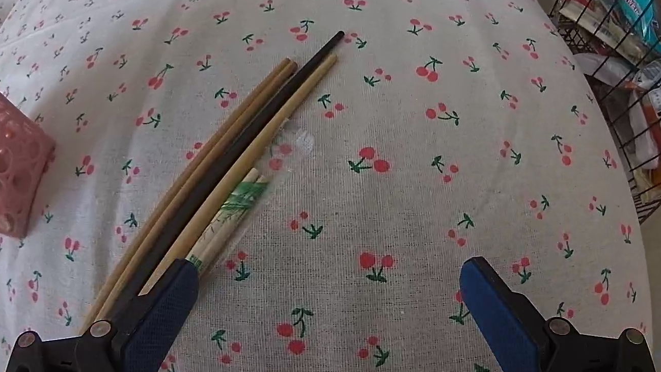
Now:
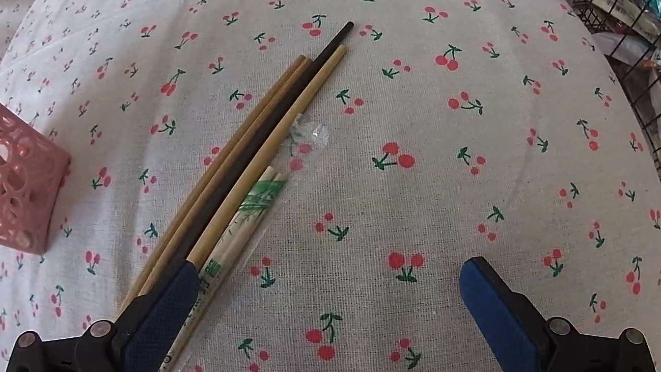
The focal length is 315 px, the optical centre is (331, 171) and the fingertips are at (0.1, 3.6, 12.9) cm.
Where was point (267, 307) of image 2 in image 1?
[240, 300]
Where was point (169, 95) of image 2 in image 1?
[156, 88]
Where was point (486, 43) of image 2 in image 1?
[467, 57]
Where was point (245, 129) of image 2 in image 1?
[228, 126]
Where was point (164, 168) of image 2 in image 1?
[147, 160]
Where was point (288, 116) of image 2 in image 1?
[275, 121]
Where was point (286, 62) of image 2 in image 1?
[272, 64]
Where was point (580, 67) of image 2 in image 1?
[558, 85]
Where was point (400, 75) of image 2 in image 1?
[381, 83]
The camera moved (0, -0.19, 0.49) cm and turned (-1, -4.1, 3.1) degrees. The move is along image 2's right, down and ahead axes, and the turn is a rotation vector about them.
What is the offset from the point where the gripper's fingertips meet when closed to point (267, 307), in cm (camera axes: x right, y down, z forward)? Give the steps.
Same point in image 1: (240, 300)
Lens distortion: noticeable, but triangulation still works here
Corrected for the turn = (240, 300) rotated by (1, 4.1, -3.1) degrees = (271, 296)
Parallax in y = 296 - 307 = -11 px
Pixels from centre = 296 - 171 = 125 px
Depth = (focal length * move down - pixels from centre * move ahead) / parallax = (315 * (-0.19) - 125 * 0.49) / (-11) = (-59.85 - 61.25) / (-11) = -121.1 / (-11) = 11.0 cm
Right of the camera: about -2.4 cm
Down from the camera: about 5.2 cm
From the fingertips = (right, down, depth) - fingertips = (-2.4, 5.2, 11.0) - (0.1, 3.6, 12.9) = (-2.5, 1.6, -1.9) cm
Between the fingers? maybe
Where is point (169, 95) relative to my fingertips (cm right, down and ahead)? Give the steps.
Same point in image 1: (156, 88)
Lens distortion: too large to triangulate
Depth: about 15.2 cm
Right of the camera: about -8.9 cm
Down from the camera: about -4.2 cm
From the fingertips = (right, down, depth) - fingertips = (-8.9, -4.2, 15.2) - (0.1, 3.6, 12.9) = (-9.0, -7.8, 2.3) cm
Between the fingers? no
